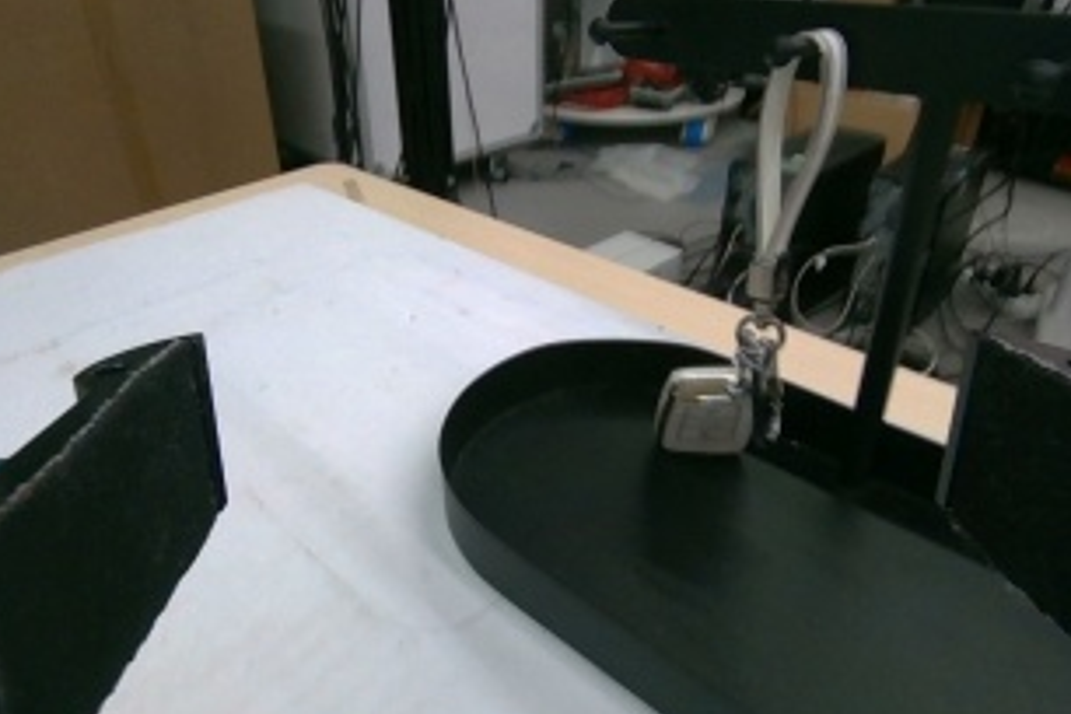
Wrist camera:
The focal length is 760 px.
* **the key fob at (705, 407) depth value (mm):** 323
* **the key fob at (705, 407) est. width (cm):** 3.8
